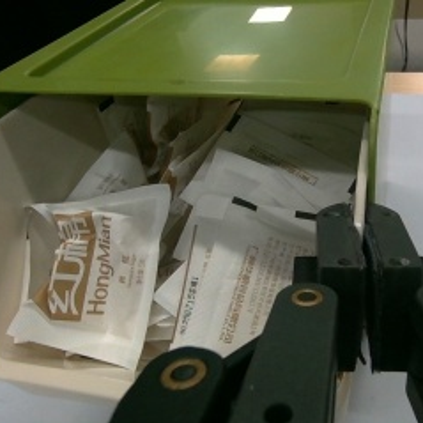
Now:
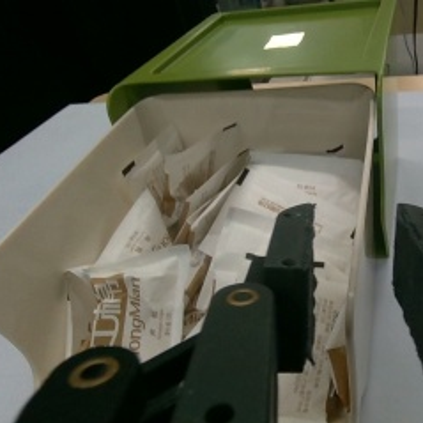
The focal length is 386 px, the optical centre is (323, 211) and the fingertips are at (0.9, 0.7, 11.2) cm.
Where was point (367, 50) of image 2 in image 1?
[358, 55]
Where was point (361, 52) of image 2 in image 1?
[352, 56]
